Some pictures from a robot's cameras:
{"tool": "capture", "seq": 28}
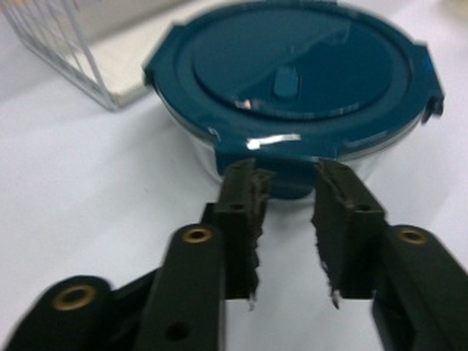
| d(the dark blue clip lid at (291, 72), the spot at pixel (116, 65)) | 6.8 in |
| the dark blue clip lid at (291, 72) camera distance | 6.3 in |
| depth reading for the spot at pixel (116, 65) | 10.6 in |
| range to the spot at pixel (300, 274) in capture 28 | 6.4 in |
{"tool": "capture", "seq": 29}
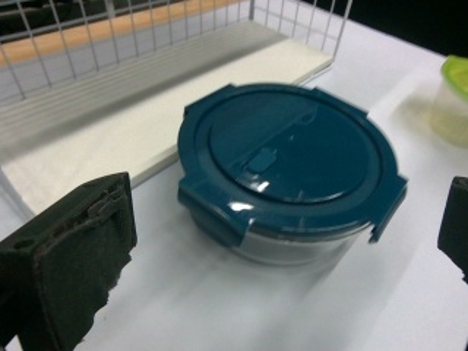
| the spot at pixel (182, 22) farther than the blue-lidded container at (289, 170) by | 11.4 in |
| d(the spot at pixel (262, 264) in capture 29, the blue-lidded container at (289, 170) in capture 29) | 2.9 in |
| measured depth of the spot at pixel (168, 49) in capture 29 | 15.8 in |
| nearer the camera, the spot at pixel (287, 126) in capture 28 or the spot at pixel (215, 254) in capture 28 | the spot at pixel (215, 254) in capture 28 |
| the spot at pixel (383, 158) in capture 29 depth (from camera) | 8.1 in |
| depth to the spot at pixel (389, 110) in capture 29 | 14.6 in |
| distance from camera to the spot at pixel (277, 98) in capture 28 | 5.8 in |
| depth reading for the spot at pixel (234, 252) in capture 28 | 3.0 in |
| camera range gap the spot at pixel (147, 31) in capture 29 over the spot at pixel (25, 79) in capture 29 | 3.9 in |
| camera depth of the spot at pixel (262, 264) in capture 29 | 8.8 in |
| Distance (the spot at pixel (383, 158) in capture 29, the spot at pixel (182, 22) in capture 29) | 15.5 in |
